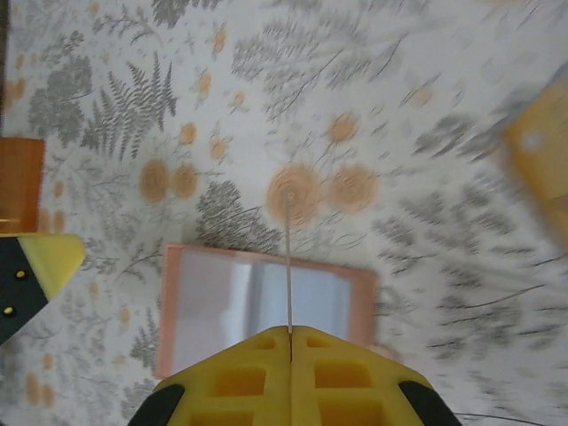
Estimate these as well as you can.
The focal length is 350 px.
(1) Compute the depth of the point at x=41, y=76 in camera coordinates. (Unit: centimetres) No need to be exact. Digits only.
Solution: 44
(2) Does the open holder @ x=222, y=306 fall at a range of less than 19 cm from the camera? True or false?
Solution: False
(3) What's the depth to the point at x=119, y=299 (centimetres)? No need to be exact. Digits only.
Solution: 33
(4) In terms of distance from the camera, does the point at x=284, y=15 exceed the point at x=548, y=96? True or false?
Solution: True
